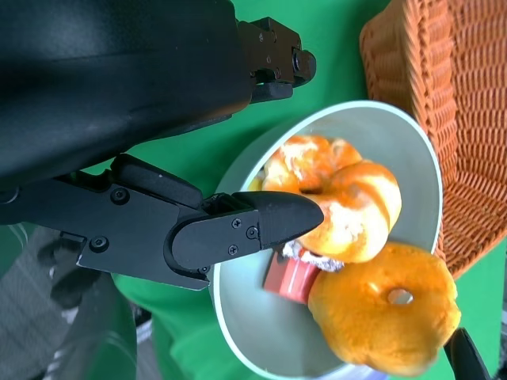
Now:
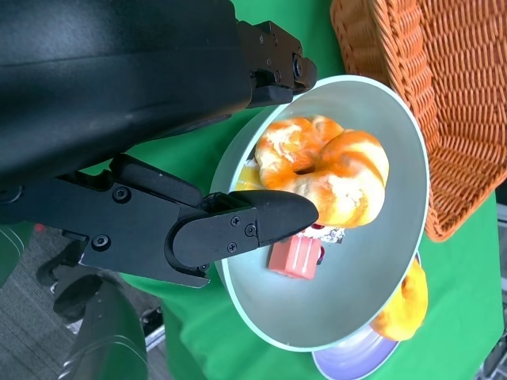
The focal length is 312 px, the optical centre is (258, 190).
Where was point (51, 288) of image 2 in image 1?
[50, 271]
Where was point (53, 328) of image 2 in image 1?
[48, 309]
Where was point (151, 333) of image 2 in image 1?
[143, 325]
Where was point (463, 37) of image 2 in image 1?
[494, 75]
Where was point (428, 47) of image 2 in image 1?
[456, 81]
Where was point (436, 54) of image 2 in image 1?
[463, 88]
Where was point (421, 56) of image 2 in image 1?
[448, 89]
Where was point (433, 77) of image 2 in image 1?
[458, 112]
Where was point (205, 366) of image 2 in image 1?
out of view
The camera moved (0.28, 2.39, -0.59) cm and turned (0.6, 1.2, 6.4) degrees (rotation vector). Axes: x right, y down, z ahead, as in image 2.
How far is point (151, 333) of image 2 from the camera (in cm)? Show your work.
Match in image 1: (143, 325)
Lens distortion: small
With the camera's turn undone = (143, 325) rotated by (-0.6, -1.2, -6.4) degrees = (151, 342)
Shift in y = 342 - 333 = 9 px, too small to triangulate
Estimated depth ≈ 88.8 cm
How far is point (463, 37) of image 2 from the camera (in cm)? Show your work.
Match in image 1: (494, 75)
Lens distortion: small
With the camera's turn undone = (494, 75) rotated by (-0.6, -1.2, -6.4) degrees = (469, 56)
Shift in y = 56 - 37 = 19 px
Pixels from centre = 56 - 190 = -134 px
Depth = (focal length * move down - pixels from centre * move ahead) / shift = (312 * 2.39 - (-134) * (-0.59)) / 19 = (745.68 - 79.06) / 19 = 666.62 / 19 = 35.1 cm
